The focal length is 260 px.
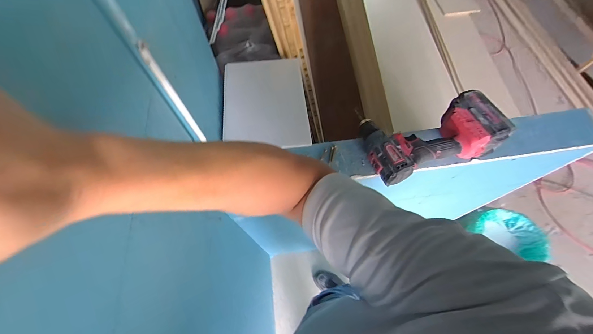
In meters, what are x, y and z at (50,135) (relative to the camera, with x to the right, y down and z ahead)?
(-0.125, -0.016, 0.130)

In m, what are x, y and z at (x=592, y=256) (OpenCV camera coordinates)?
(1.506, 0.453, 1.302)

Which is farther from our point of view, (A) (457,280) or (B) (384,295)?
(B) (384,295)

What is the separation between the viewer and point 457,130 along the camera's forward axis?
1.619 feet

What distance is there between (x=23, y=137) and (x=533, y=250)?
160.4 centimetres

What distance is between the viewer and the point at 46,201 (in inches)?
4.63

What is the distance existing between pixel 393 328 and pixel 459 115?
445mm

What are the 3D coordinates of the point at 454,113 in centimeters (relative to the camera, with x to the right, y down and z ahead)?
(31.3, -10.5, 50.7)

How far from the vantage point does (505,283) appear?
0.17 metres

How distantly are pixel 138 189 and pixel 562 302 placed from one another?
0.893 feet

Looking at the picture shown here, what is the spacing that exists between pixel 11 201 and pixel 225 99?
534 millimetres

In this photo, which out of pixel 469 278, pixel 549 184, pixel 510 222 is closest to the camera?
pixel 469 278

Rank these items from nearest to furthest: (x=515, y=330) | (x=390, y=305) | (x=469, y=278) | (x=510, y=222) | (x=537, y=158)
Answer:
1. (x=515, y=330)
2. (x=469, y=278)
3. (x=390, y=305)
4. (x=537, y=158)
5. (x=510, y=222)

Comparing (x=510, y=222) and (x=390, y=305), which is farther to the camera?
(x=510, y=222)

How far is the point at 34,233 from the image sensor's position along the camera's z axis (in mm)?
115

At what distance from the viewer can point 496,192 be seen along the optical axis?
2.627 ft

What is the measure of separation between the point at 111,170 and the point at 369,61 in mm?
1627

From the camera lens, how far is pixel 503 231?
1.20 meters

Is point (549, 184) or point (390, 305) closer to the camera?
point (390, 305)

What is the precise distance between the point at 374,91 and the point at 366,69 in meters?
0.21

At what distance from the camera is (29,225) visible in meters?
0.11

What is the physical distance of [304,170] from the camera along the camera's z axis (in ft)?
0.92

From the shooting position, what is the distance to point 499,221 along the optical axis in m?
1.19
